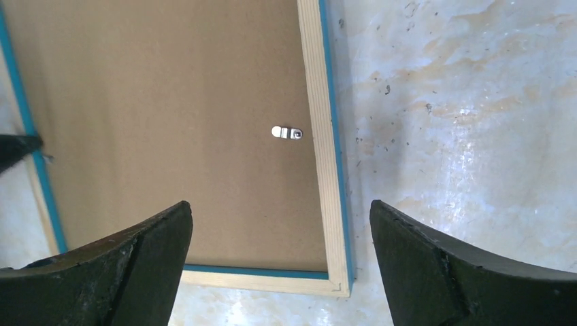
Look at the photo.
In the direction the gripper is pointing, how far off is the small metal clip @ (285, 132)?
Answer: Approximately 3.5 in.
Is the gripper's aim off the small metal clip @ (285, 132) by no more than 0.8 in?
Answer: Nope.
